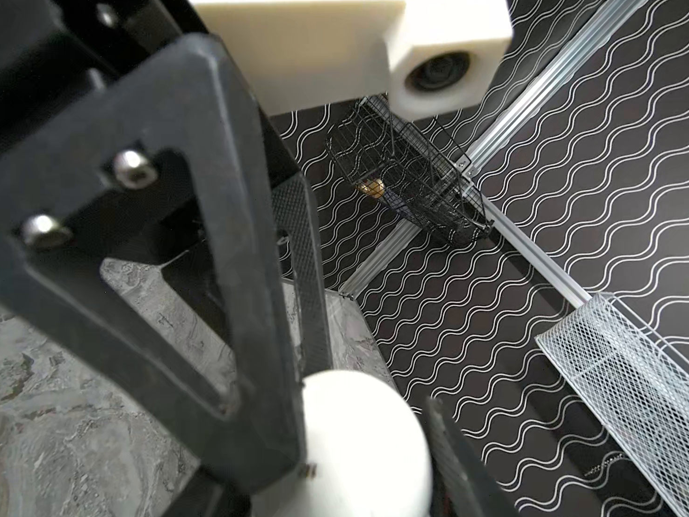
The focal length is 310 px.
How far is the spot at (523, 39) from where the picture was taken? Round it.
The spot at (523, 39) sits about 59 cm away.
distance the spot at (523, 39) and the spot at (449, 148)
Round it.
They're about 23 cm apart.
Taking 42 cm as the threshold, is the spot at (522, 226) beyond it from the camera? Yes or no?
yes
Tell me the distance from the viewpoint to the spot at (458, 282). Round it.
Roughly 73 cm.
For this photo, is the spot at (640, 256) or the spot at (449, 148) closer to the camera?
The spot at (640, 256) is nearer the lens.
